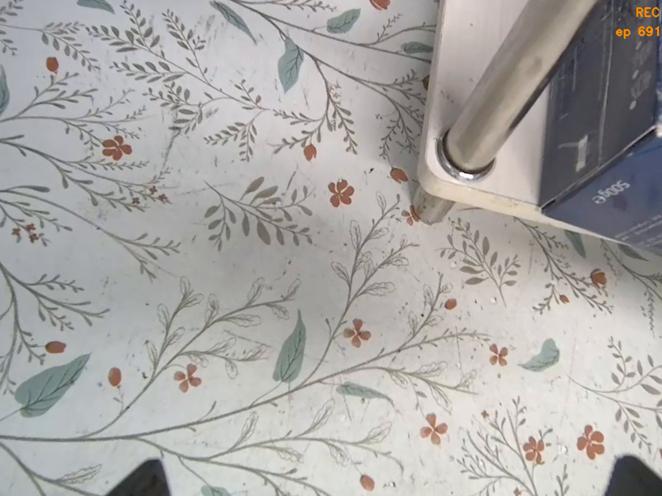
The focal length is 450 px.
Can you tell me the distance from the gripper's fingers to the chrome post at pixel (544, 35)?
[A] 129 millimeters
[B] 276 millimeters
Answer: A
